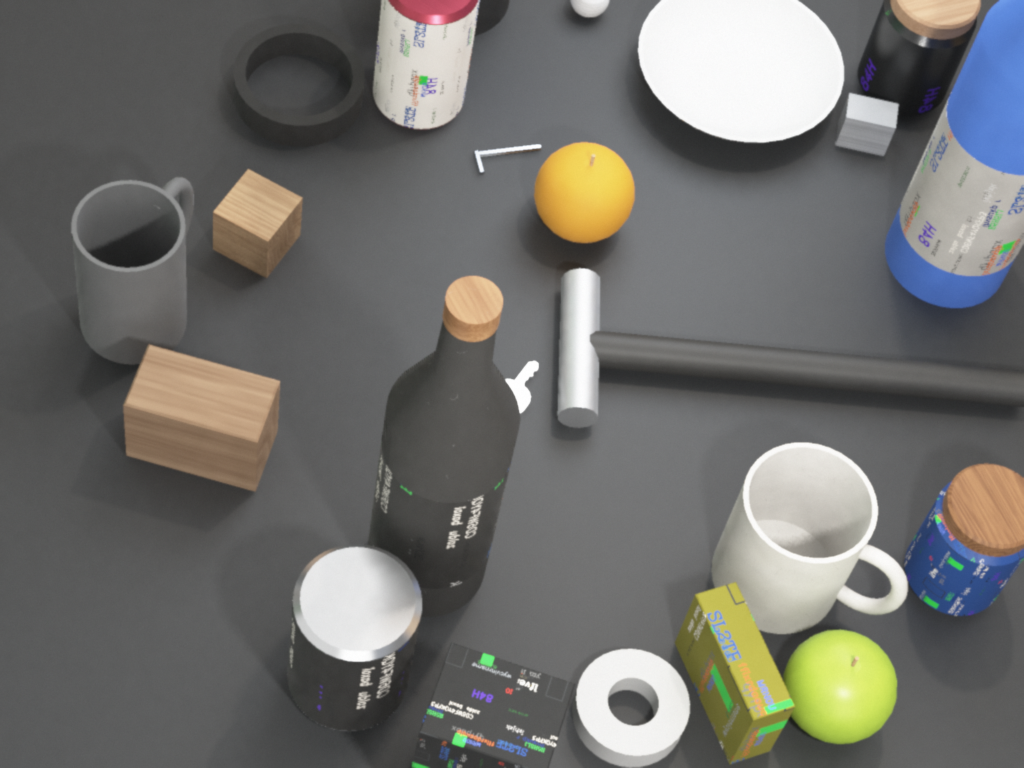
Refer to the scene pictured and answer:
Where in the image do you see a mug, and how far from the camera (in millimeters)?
[804,522], 1423 millimeters

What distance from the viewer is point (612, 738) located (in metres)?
1.321

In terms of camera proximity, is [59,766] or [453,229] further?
[453,229]

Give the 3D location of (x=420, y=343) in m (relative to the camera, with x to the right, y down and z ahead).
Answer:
(-0.062, -0.027, 1.475)

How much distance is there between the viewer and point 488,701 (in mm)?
1214

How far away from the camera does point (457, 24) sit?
1.477m

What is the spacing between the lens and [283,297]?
148.2cm

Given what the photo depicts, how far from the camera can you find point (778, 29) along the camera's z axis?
64.71 inches

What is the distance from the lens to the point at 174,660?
1.335m

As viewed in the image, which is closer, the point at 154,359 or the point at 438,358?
the point at 438,358

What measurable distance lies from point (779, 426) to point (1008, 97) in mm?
269

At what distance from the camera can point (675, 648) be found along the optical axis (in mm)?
1379

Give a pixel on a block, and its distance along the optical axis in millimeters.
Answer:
[257, 223], 1459 millimeters

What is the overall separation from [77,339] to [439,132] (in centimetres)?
30.6

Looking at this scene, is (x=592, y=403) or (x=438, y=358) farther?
(x=592, y=403)

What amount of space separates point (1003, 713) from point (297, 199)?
1.869 ft

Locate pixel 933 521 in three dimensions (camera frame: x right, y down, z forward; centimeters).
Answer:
(26.3, 8.6, 136.5)

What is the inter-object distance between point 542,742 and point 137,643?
0.282m

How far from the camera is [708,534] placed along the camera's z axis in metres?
1.424
